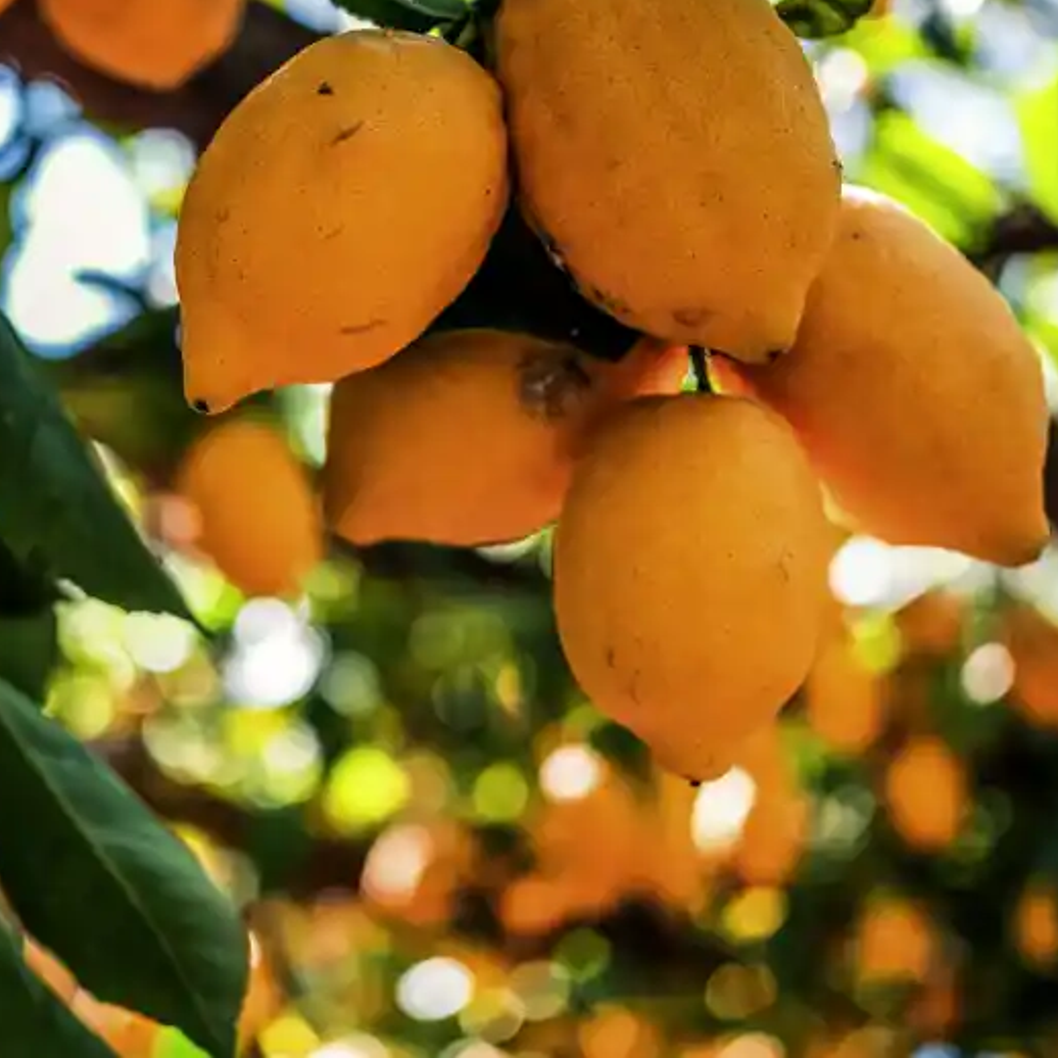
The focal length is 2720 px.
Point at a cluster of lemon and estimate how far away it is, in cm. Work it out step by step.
Pixel: (672, 260)
Edges: (268, 82), (1028, 560)
Span in pixels = sqrt((1028 - 268)^2 + (560 - 82)^2) = 898 px
Real span ≈ 16.6 cm
Distance = focal length * real span / span in pixels = 2720 * 16.6 / 898 = 50.3 cm
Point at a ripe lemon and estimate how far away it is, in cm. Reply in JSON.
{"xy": [664, 133], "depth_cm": 48.2}
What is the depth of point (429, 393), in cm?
54.4
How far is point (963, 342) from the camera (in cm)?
52.8
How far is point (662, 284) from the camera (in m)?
0.491
